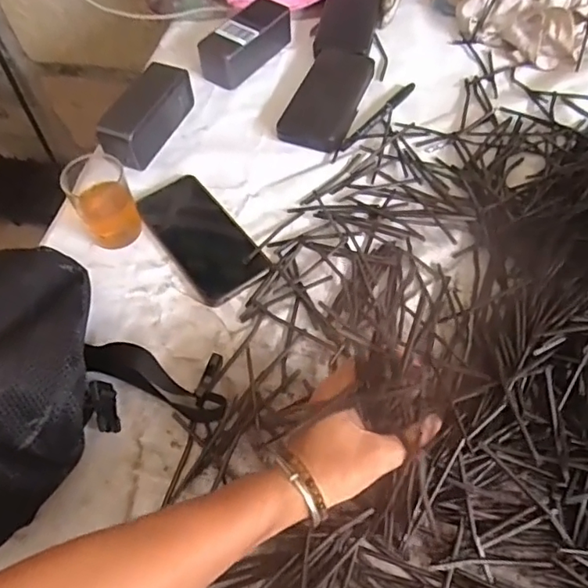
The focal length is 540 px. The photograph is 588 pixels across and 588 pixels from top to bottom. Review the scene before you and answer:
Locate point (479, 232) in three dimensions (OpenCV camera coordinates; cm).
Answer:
(18.6, -6.2, 54.3)

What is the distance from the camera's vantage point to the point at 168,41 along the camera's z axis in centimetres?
76.7

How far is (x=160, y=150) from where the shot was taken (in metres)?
0.648

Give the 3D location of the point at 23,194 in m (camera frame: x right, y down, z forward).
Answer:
(-0.743, -0.274, 1.484)

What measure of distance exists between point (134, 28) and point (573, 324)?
101.4 centimetres

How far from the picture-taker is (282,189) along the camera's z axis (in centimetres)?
60.2

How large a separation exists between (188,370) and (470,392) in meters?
0.244

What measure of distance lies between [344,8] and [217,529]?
0.688m

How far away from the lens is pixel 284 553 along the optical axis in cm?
39.9

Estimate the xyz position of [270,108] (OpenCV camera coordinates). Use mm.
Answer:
(-29, -230, 669)

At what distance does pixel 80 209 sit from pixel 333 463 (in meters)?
0.365

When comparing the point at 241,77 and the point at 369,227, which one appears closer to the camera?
the point at 369,227

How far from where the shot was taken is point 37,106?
1.303 m

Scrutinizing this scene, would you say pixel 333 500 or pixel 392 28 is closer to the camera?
pixel 333 500

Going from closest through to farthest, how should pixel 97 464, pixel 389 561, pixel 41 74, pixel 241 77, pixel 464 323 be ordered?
pixel 389 561, pixel 97 464, pixel 464 323, pixel 241 77, pixel 41 74

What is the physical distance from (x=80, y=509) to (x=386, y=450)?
0.239 m

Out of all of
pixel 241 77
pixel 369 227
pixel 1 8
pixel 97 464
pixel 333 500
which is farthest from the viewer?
pixel 1 8

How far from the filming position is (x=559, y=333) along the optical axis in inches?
18.08

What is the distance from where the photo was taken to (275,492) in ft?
1.106

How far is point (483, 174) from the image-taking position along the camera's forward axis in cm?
57.0

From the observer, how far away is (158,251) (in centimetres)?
56.4

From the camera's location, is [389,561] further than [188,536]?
Yes

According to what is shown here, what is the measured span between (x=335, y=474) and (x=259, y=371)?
0.486 ft
